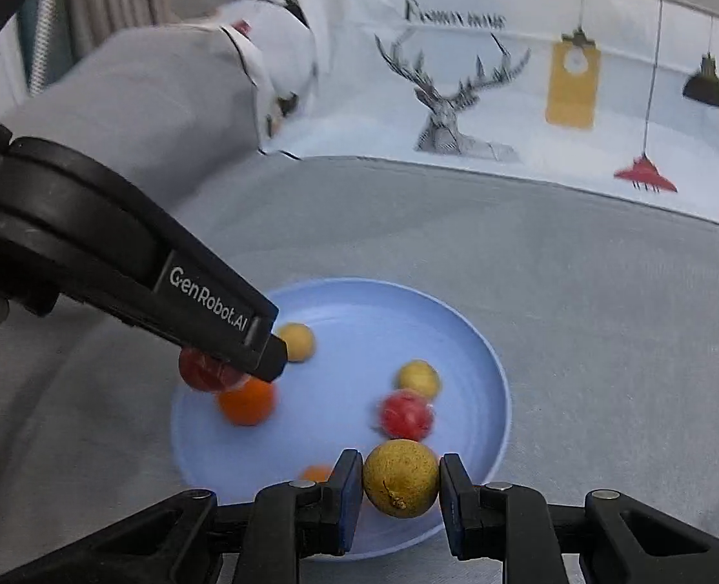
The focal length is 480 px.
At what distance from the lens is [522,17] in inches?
19.62

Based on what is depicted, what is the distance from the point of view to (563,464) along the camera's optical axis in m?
0.247

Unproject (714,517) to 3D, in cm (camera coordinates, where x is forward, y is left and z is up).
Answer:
(20.0, -20.4, -12.5)

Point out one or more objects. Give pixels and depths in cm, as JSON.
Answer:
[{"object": "yellow-green round fruit", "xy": [401, 478], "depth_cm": 11.8}]

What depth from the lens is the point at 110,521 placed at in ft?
0.773

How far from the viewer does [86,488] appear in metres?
0.251

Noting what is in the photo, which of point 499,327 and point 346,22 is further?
point 346,22

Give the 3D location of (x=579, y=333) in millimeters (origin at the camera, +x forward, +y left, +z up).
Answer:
(321, -157, -28)

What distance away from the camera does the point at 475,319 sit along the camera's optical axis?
1.113 feet

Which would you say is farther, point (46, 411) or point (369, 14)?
point (369, 14)

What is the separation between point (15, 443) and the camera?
0.263 metres

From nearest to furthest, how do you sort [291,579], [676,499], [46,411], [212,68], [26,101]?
[291,579], [676,499], [46,411], [26,101], [212,68]

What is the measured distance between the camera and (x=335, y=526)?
0.091m

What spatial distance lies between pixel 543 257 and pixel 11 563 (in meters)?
0.461

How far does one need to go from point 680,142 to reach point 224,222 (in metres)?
0.535

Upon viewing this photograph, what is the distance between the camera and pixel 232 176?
20.05 inches

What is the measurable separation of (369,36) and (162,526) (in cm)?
61.7

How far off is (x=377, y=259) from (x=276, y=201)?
14.6cm
